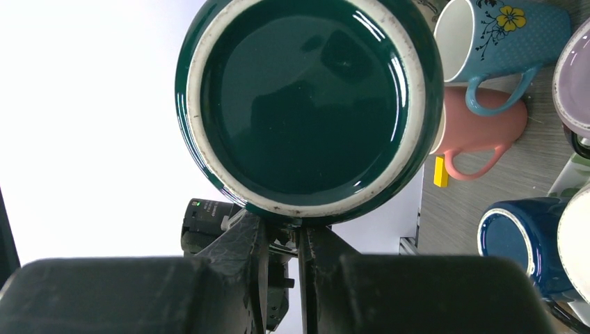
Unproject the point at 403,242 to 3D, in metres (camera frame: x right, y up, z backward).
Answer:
(0.268, -0.172, -0.718)

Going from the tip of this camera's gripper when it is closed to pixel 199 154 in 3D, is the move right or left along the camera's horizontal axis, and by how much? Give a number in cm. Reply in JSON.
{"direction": "left", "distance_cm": 2.7}

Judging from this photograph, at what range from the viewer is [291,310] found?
74.6 cm

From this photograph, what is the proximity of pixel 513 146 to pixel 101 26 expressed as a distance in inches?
28.95

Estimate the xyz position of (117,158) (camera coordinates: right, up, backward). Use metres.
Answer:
(-0.381, 0.027, -0.658)

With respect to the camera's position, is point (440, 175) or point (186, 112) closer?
point (186, 112)

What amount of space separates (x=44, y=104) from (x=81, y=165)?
0.141 meters

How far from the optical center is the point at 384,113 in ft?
0.313

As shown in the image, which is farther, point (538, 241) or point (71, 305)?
point (538, 241)

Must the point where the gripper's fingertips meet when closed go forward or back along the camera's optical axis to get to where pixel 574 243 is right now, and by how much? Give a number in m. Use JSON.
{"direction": "forward", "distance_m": 0.030}

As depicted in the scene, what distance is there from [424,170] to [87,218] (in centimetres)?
75.2

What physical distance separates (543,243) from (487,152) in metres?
0.220

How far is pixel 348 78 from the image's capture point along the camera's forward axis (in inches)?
3.72

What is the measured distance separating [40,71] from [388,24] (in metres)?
0.770

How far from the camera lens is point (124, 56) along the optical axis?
609 mm

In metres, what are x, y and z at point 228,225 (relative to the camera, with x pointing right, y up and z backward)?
(-0.059, -0.051, -0.285)

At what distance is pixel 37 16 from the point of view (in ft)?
1.910

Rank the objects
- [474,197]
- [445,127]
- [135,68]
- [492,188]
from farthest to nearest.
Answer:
[135,68] → [474,197] → [492,188] → [445,127]

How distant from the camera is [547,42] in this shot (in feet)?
0.925

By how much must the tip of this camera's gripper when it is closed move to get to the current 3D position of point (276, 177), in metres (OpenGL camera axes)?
(-0.002, 0.016, 0.046)

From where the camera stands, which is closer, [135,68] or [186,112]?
[186,112]

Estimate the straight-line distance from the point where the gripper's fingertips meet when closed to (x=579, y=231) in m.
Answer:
0.176

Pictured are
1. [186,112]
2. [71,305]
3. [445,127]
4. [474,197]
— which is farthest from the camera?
[474,197]

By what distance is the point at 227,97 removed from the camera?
0.098 m

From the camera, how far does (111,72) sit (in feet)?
2.019

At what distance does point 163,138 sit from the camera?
0.652 m
